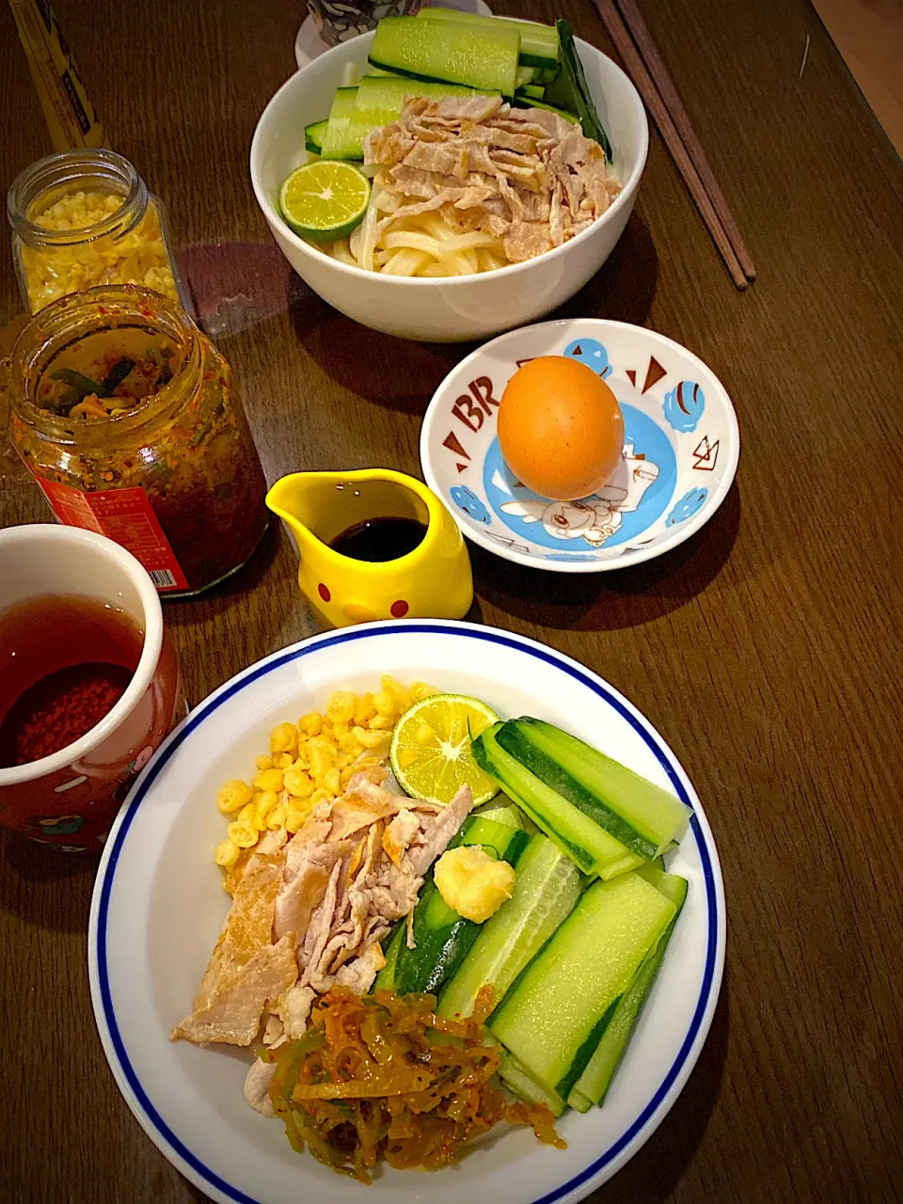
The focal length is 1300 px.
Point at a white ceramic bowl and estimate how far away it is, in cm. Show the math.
Position in the image: (452, 293)
Opposite edges: (258, 200), (623, 229)
Size in the image = √((623 - 258)² + (229 - 200)²) = 366 px
Physical size ≈ 14.3 cm
Distance = focal length · physical size / size in the image = 1300 · 14.3 / 366 = 50.8 cm
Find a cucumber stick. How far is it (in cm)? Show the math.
Position in the image: (627, 1002)
Opposite edges: (587, 1110), (675, 874)
Size in the image = √((675 - 587)² + (1110 - 874)²) = 252 px
Physical size ≈ 7.4 cm
Distance = focal length · physical size / size in the image = 1300 · 7.4 / 252 = 38.2 cm
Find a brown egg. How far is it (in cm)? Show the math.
Position in the image: (560, 428)
Opposite edges: (541, 356), (579, 497)
Size in the image = √((579 - 541)² + (497 - 356)²) = 146 px
Physical size ≈ 5.4 cm
Distance = focal length · physical size / size in the image = 1300 · 5.4 / 146 = 48.1 cm
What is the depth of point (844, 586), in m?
0.478
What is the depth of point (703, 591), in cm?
48.1
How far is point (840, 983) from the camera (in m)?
0.413
